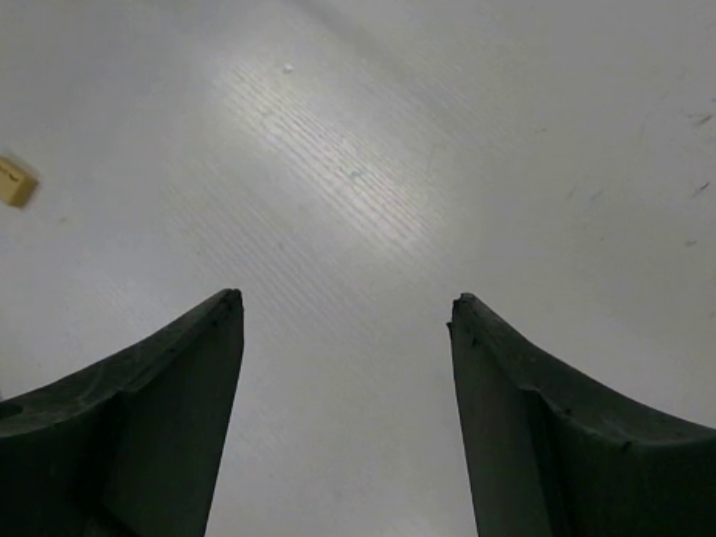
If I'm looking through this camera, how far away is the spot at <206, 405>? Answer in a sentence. The distance between the lens and the spot at <206, 405> is 11.9 centimeters.
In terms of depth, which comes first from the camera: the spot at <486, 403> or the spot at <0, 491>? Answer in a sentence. In this photo, of the spot at <486, 403> and the spot at <0, 491>, the one closer to the camera is the spot at <0, 491>.
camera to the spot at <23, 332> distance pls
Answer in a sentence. Along the camera's viewing axis, the spot at <23, 332> is 39.2 centimeters out.
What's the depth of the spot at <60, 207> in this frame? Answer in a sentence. The range from the camera to the spot at <60, 207> is 39.1 centimeters.
